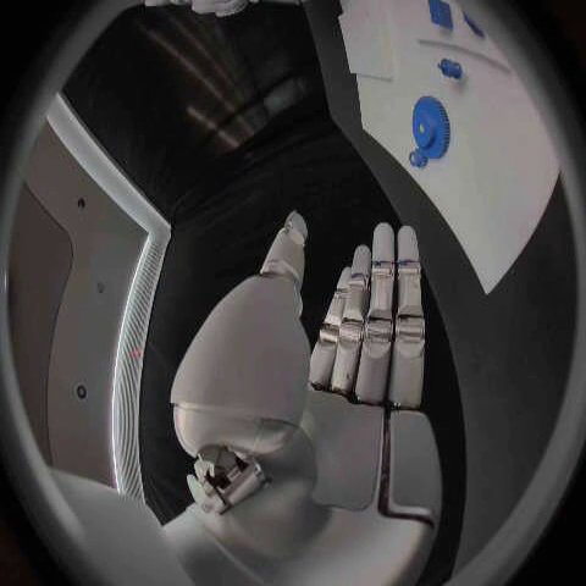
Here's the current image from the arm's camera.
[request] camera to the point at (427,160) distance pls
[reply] The depth is 5.5 inches.
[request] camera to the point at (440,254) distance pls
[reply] The depth is 7.5 inches.
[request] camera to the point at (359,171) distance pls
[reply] The depth is 33.6 inches.
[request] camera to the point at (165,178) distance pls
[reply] The depth is 43.3 inches.
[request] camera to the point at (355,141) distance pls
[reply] The depth is 14.3 inches.
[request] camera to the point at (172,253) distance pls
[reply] The depth is 52.0 inches.
